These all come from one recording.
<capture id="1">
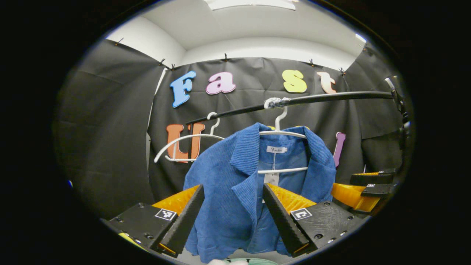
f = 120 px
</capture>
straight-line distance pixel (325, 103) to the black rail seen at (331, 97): 64.4 cm
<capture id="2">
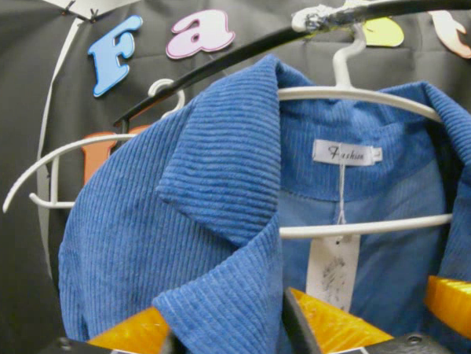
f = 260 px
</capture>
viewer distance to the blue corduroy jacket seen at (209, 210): 10.3 cm
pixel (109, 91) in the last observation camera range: 68.2 cm
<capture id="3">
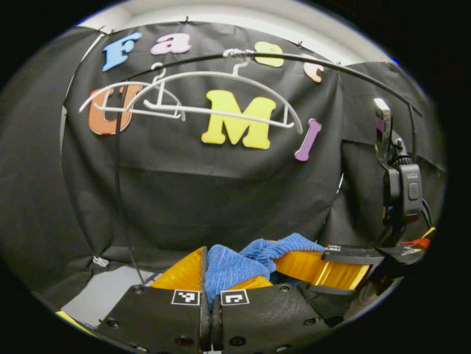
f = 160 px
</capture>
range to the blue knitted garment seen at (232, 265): 9.9 cm
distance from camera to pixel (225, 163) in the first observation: 21.9 cm
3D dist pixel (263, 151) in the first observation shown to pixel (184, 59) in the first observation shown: 191.7 cm
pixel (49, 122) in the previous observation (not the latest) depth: 67.6 cm
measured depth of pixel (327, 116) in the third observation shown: 74.5 cm
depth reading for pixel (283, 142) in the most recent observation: 74.9 cm
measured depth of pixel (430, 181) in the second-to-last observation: 13.3 cm
